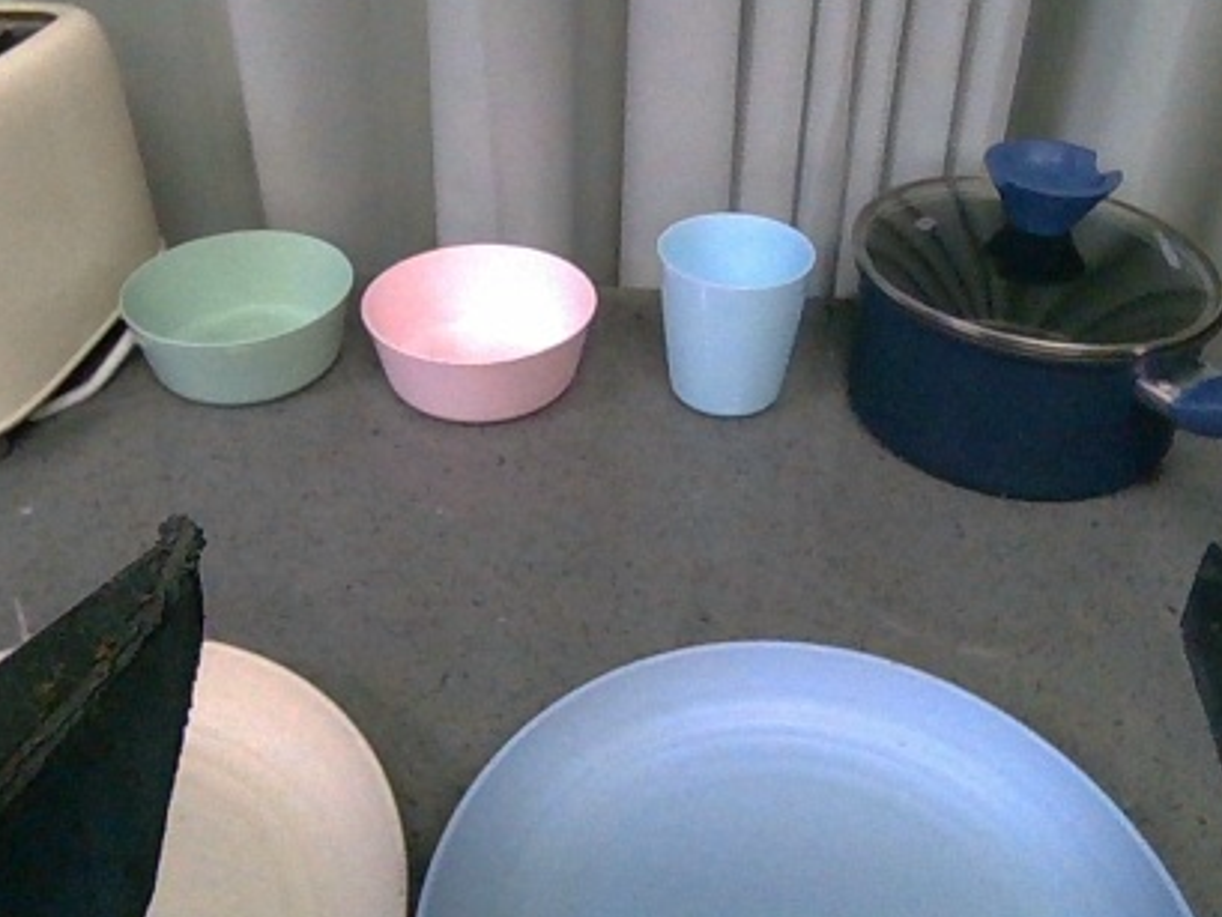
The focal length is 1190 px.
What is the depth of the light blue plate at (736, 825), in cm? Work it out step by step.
Real span ≈ 21.0 cm
Opposite edges: (449, 827), (1133, 827)
Span in the image = 1133 − 449 = 684 px
Depth = focal length × real span ÷ span in the image = 1190 × 21.0 ÷ 684 = 36.5 cm
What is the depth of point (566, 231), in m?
0.695
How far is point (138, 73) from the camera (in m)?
0.680
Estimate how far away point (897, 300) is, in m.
0.525
